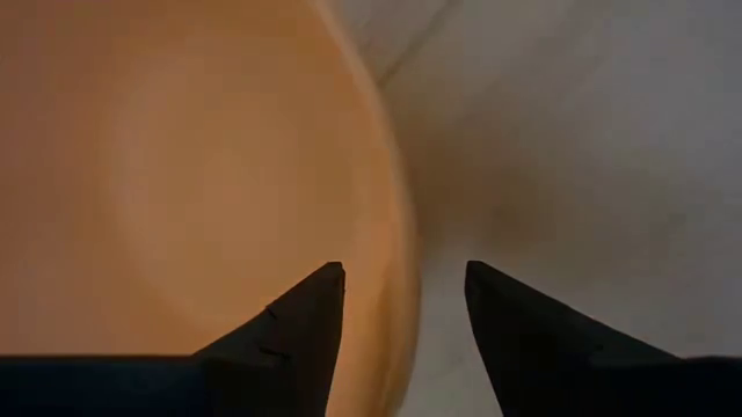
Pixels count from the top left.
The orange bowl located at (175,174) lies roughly 106mm from the fingertips.
